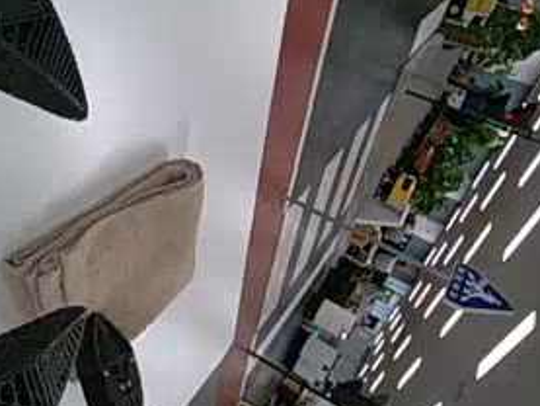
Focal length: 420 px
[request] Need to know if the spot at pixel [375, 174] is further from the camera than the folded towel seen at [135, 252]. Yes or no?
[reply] yes
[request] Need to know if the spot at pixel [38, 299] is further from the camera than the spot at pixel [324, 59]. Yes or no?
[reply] no
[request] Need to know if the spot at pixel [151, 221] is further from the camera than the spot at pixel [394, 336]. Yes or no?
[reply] no
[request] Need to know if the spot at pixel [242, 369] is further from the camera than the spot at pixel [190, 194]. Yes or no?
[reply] yes
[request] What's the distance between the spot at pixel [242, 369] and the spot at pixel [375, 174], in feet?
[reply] 14.2
